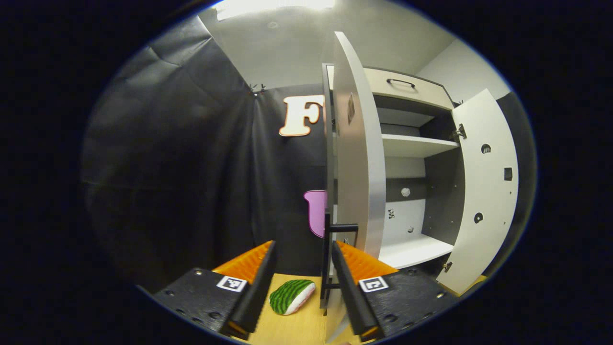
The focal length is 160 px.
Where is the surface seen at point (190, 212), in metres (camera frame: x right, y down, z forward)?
(-0.354, 0.133, 0.360)

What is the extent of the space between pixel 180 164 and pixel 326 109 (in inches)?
17.09

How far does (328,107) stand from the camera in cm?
34.6

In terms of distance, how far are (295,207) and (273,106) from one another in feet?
2.203

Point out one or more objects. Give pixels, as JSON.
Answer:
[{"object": "green striped watermelon-slice toy", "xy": [292, 297]}]

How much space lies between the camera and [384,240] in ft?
1.900

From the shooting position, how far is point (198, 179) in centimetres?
41.0

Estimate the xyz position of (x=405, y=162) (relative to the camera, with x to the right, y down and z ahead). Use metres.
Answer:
(0.457, -0.063, 0.588)

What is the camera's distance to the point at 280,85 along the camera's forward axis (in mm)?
934

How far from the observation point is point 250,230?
0.753 meters

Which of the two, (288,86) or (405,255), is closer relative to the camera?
(405,255)

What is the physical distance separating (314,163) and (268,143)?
27.6 cm

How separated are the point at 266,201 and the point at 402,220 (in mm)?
685

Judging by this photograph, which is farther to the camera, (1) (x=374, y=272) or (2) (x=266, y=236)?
(2) (x=266, y=236)

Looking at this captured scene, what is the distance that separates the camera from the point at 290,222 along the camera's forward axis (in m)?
0.754

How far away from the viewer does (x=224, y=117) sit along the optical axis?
0.530 m

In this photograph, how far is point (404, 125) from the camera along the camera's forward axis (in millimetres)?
582

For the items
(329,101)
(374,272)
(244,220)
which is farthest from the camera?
(244,220)
